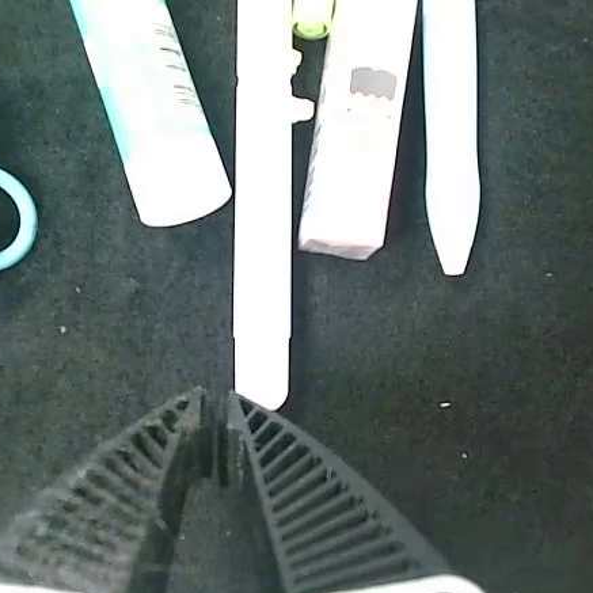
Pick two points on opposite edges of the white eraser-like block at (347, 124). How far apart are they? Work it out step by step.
Actual span ~ 1.9 cm
Edge pixels: (315, 120), (397, 131)
Span in the image = sqrt((397 - 315)**2 + (131 - 120)**2) = 83 px
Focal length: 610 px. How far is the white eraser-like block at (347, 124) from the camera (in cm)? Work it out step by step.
Distance from the camera = focal length * actual span / span in the image = 610 * 1.9 / 83 = 14.0 cm
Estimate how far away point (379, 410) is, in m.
0.142
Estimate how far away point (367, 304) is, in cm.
14.7
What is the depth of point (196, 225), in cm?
14.7
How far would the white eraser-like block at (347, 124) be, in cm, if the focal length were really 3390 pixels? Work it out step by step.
Distance from the camera = focal length * actual span / span in the image = 3390 * 1.9 / 83 = 77.6 cm
